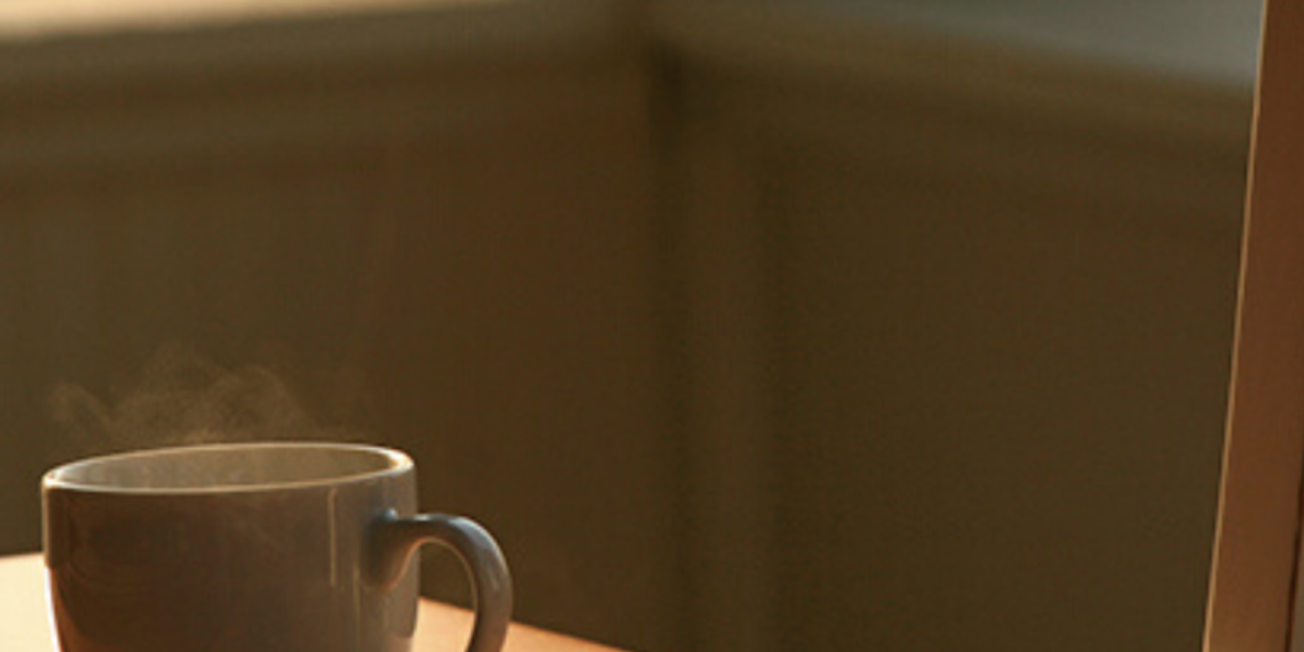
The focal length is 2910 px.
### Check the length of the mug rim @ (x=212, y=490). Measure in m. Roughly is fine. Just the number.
0.09

